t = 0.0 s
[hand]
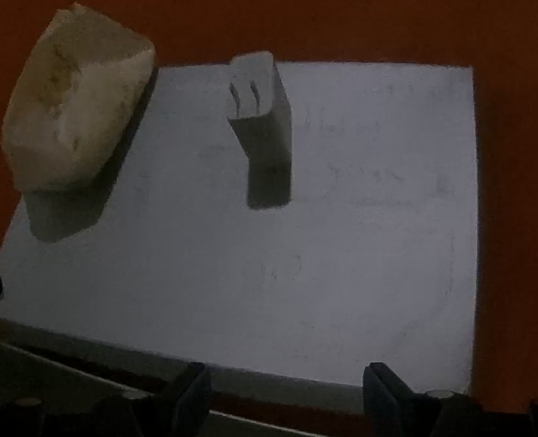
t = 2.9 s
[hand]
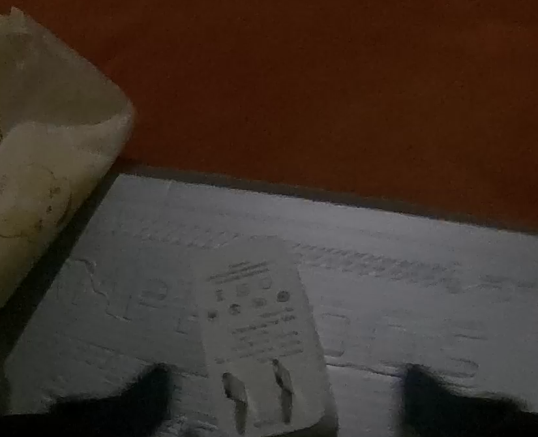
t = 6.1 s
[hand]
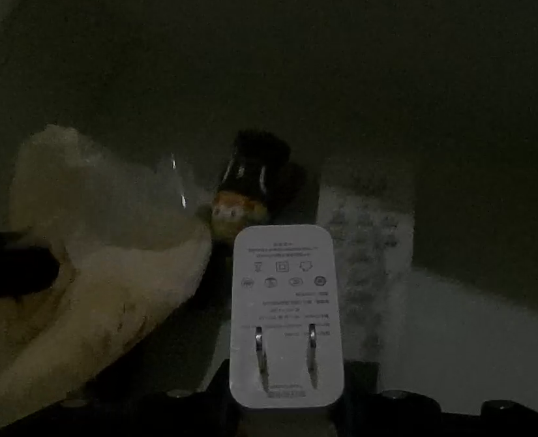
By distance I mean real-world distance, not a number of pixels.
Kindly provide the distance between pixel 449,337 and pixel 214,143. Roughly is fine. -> Close to 0.16 metres.
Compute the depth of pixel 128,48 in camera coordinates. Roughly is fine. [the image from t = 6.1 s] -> Approximately 0.30 metres.
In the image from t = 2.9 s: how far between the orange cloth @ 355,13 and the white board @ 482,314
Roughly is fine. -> approx 0.21 metres
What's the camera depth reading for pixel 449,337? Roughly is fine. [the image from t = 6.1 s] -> Roughly 0.21 metres.
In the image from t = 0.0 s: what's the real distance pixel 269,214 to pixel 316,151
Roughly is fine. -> I'd say 0.06 metres.
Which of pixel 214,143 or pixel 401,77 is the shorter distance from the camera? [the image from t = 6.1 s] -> Looks like pixel 401,77.
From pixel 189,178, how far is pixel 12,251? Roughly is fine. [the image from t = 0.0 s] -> 0.16 metres
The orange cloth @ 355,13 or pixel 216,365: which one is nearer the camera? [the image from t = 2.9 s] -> Going with pixel 216,365.
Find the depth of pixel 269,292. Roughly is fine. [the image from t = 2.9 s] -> It's roughly 0.13 metres from the lens.
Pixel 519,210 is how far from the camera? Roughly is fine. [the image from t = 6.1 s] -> 0.21 metres or so.
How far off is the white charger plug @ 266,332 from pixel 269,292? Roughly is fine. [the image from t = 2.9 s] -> About 0.01 metres apart.
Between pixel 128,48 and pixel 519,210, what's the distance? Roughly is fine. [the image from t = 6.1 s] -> Just about 0.25 metres.
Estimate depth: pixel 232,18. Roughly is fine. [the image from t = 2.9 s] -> About 0.31 metres from the camera.
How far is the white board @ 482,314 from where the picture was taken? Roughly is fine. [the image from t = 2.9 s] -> Around 0.17 metres.
